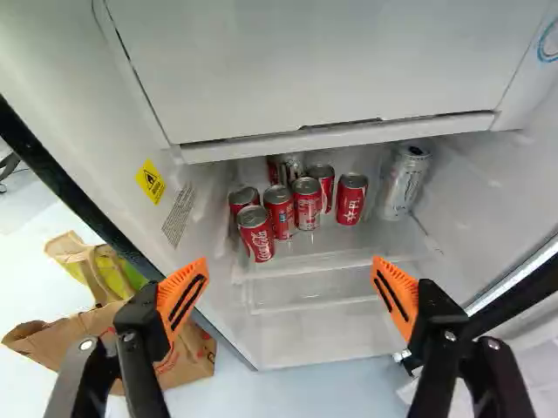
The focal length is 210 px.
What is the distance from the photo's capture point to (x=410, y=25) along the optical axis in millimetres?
152

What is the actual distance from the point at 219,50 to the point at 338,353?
713 millimetres

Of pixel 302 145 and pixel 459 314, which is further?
pixel 302 145

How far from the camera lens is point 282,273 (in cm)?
38.5

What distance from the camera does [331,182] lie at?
427mm

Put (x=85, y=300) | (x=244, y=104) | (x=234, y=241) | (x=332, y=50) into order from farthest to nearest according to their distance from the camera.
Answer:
1. (x=85, y=300)
2. (x=234, y=241)
3. (x=244, y=104)
4. (x=332, y=50)

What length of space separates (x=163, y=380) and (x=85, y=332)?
0.240m

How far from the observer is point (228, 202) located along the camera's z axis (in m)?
0.386

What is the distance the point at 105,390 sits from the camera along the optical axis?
0.331ft

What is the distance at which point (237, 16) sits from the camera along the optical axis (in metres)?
0.138

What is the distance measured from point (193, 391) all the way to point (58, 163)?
69.7cm

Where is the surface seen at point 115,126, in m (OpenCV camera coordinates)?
(-0.124, -0.066, 0.148)

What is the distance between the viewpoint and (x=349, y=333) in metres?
0.625

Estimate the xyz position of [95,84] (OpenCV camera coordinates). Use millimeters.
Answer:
(-126, -87, 132)

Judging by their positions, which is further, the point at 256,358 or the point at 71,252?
the point at 71,252

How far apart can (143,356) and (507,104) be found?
1.186 ft

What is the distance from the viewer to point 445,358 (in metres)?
0.094

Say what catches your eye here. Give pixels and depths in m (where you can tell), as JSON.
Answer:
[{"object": "shelf", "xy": [339, 258]}, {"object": "taller silver can", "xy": [404, 183], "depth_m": 0.378}]
